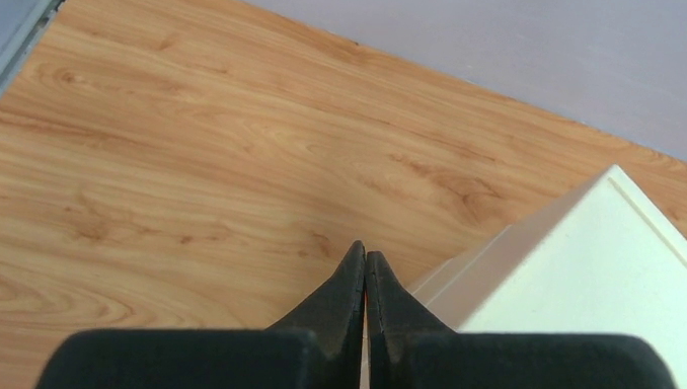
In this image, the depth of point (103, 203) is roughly 36.3 centimeters.
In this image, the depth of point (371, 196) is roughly 42.2 centimeters.
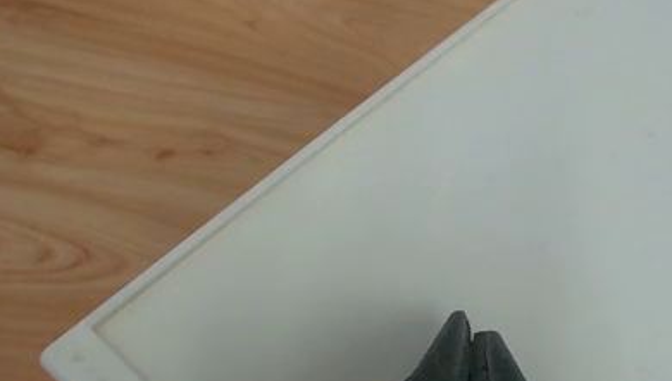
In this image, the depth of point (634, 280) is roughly 15.8 centimeters.
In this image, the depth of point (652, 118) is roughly 17.7 centimeters.
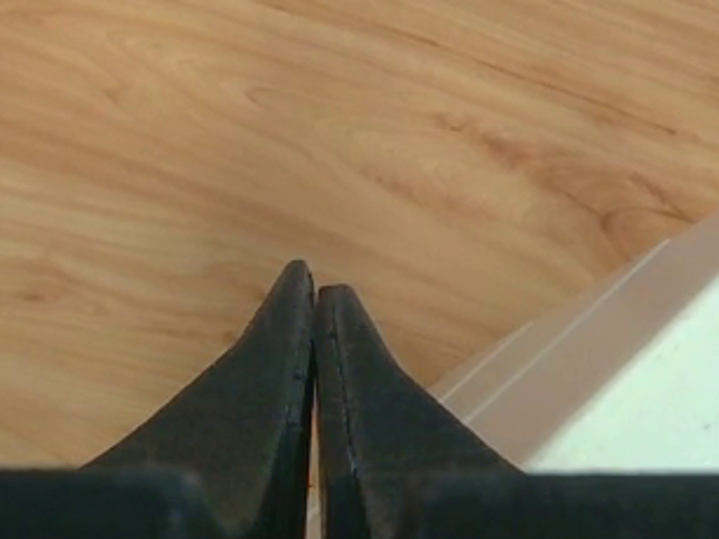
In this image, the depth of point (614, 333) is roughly 17.0 centimeters.
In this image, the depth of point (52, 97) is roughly 39.6 centimeters.
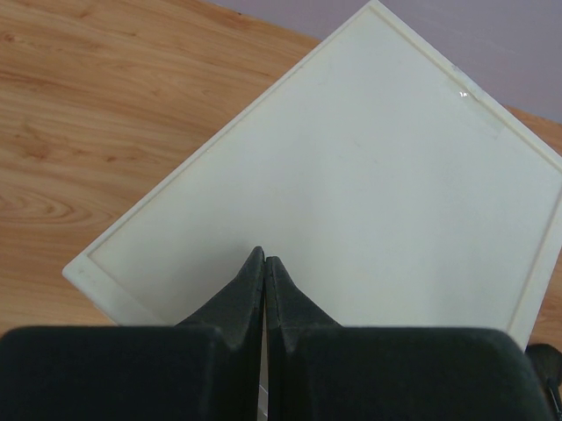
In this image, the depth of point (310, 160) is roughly 17.6 centimeters.
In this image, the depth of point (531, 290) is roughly 18.7 centimeters.
